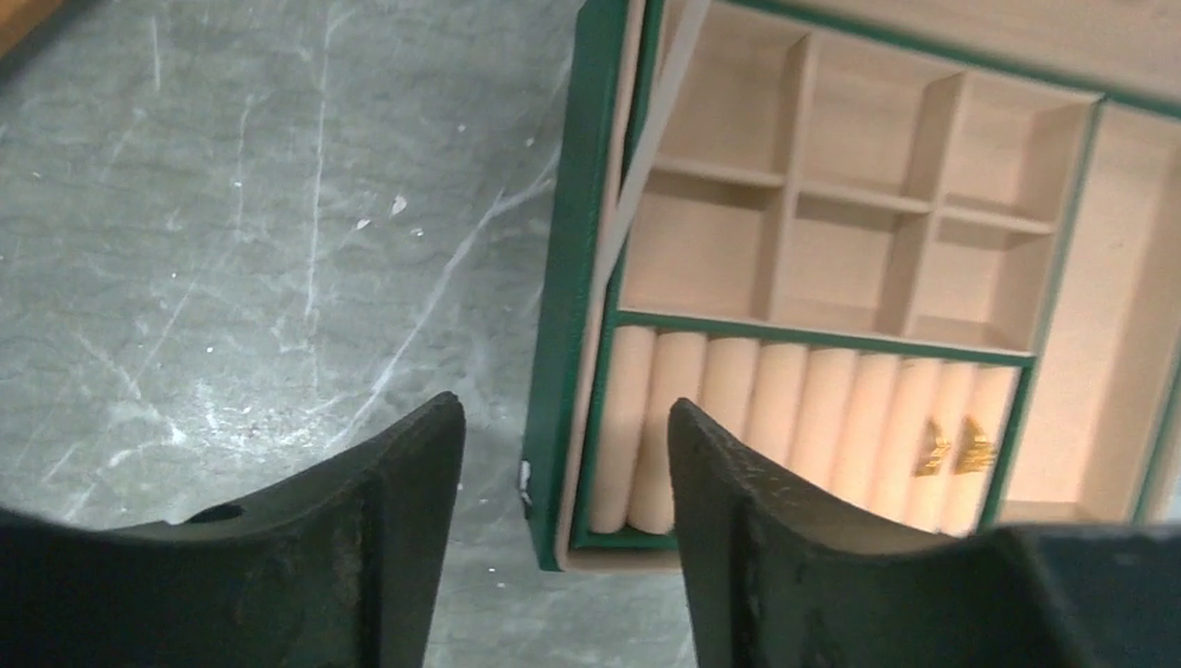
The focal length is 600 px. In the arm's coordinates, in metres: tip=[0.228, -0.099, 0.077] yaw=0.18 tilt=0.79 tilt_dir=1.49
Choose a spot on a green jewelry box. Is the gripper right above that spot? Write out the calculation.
Green jewelry box: pixel (896, 284)
Where the gripper would land: (547, 388)
Gap right in the image ≈ 0.117 m
Gap up in the image ≈ 0.029 m
Image right, in the arm's axes = (cos(yaw), sin(yaw)) = (cos(0.18), sin(0.18)) = (0.984, 0.179)
Image up, in the arm's axes = (-sin(yaw), cos(yaw)) = (-0.179, 0.984)
Move = gap right × image right + gap up × image up = 0.117 × (0.984, 0.179) + 0.029 × (-0.179, 0.984) = (0.110, 0.049) m
Target = tip + move = (0.228, -0.099) + (0.110, 0.049) = (0.338, -0.050) m
Length of the move = √(0.110² + 0.049²) = 0.120 m
Lined up (within 0.02 m)? 0.120 ≥ 0.02, so no
